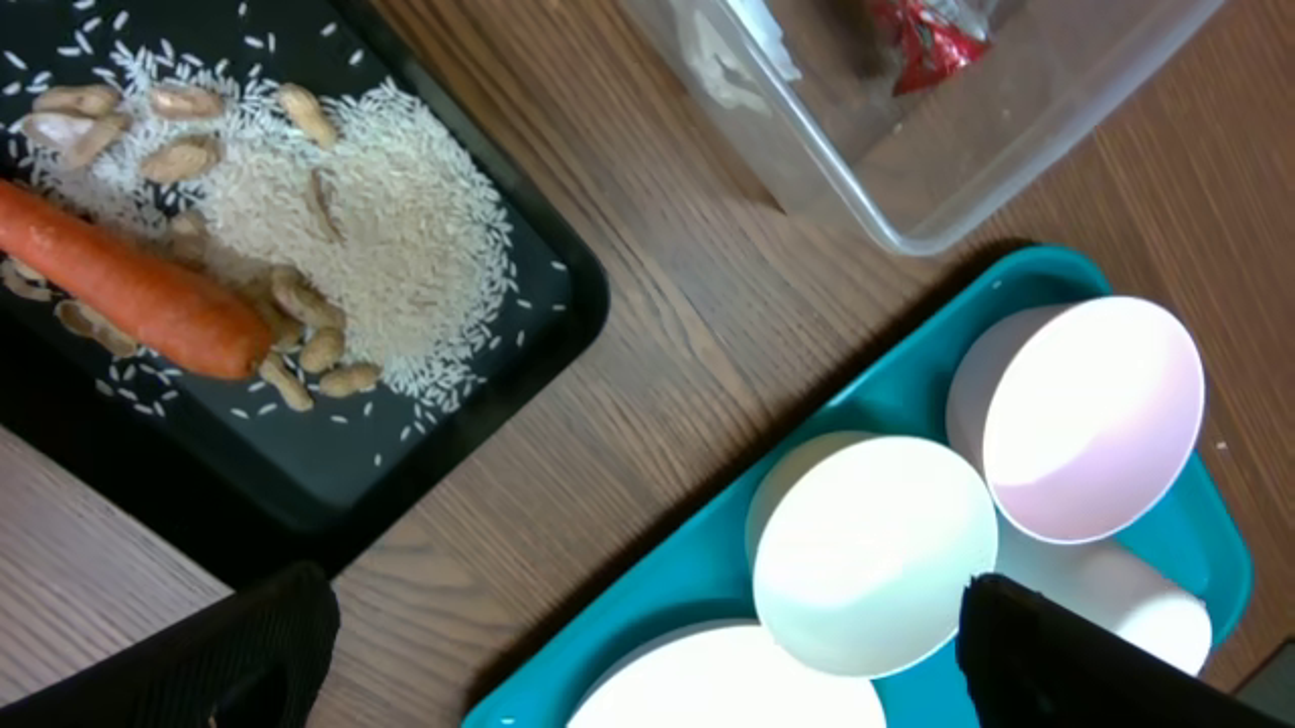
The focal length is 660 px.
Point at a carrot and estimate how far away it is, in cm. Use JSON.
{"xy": [187, 316], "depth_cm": 22.6}
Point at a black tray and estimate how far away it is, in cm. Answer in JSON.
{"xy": [264, 492], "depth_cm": 27.9}
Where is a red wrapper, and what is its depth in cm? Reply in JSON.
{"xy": [937, 33], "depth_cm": 23.3}
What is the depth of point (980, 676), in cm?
9.1
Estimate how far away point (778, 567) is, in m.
0.31
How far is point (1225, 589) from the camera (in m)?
0.40
